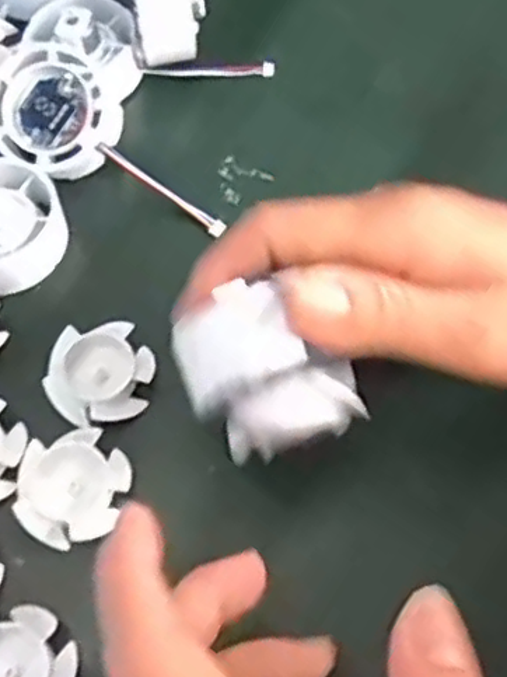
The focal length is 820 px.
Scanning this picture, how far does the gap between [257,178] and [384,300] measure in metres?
0.16

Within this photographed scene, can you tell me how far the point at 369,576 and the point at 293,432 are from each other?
0.09 m

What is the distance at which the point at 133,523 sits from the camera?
201mm

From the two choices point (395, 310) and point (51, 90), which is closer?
point (395, 310)

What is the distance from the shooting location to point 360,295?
0.23 metres

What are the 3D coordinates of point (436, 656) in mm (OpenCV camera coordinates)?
(38, 67, 181)

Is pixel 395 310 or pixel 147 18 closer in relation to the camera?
pixel 395 310

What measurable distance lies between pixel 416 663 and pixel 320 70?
0.962 ft

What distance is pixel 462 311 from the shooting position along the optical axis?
0.23m

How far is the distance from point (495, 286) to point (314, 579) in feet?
0.42

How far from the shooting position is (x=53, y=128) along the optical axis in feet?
1.14

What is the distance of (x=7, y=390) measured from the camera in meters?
0.32

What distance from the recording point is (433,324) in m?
0.23

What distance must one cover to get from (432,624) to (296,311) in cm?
8.5

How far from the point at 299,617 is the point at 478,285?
0.14 meters

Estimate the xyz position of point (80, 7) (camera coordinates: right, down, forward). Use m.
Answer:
(-0.080, -0.153, 0.371)

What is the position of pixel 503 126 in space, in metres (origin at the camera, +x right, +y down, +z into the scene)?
(0.114, -0.097, 0.379)

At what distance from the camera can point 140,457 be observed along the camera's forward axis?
0.31 meters

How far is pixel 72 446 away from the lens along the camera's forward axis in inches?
11.52

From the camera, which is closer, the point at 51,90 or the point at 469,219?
the point at 469,219

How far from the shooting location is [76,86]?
34.5 cm
